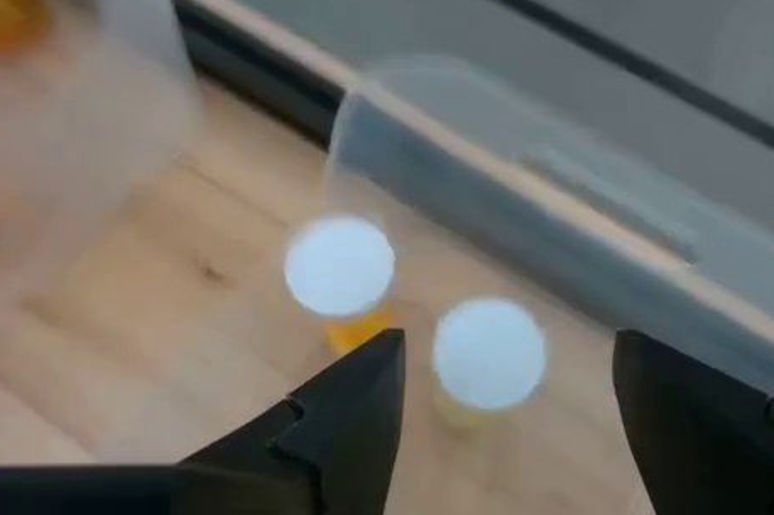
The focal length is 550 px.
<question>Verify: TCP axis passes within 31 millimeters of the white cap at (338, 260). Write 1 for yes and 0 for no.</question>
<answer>0</answer>
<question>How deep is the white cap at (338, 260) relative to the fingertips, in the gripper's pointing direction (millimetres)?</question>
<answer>About 25 millimeters, forward only.</answer>
